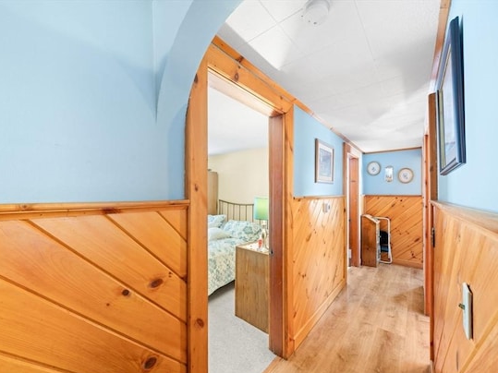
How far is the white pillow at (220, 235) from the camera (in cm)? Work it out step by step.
Endpoints: (207, 236), (229, 233)
Physical span ≈ 36.6 cm
Span in the image = √((229 - 207)² + (236 - 233)²) = 22 px
Focal length ≈ 220 px
Depth = focal length × physical span / span in the image = 220 × 36.6 / 22 = 366.0 cm
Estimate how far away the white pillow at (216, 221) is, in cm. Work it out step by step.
Endpoints: (207, 221), (225, 221)
Physical span ≈ 37.5 cm
Span in the image = 225 - 207 = 18 px
Depth = focal length × physical span / span in the image = 220 × 37.5 / 18 = 458.3 cm
